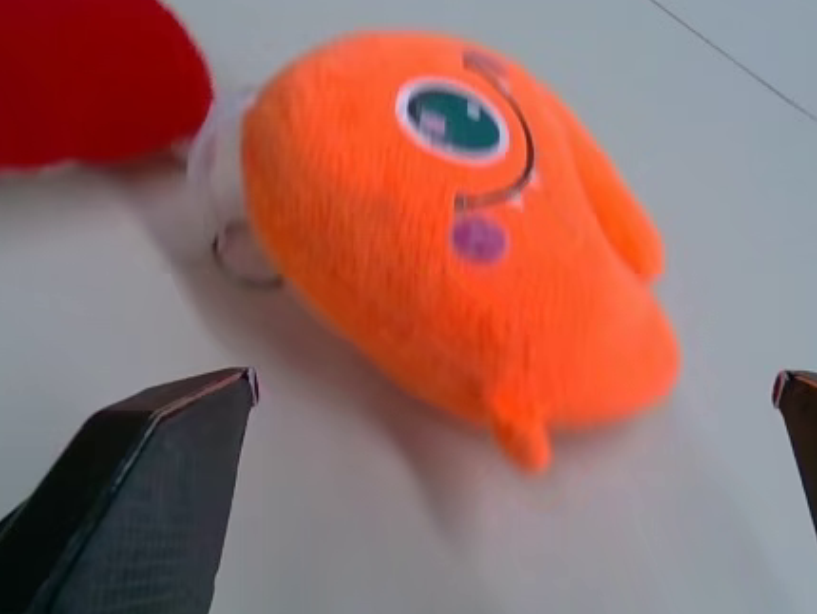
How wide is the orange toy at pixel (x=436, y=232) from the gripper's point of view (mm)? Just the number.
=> 102
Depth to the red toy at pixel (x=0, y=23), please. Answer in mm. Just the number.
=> 141
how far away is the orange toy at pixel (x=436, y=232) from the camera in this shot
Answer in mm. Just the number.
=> 137
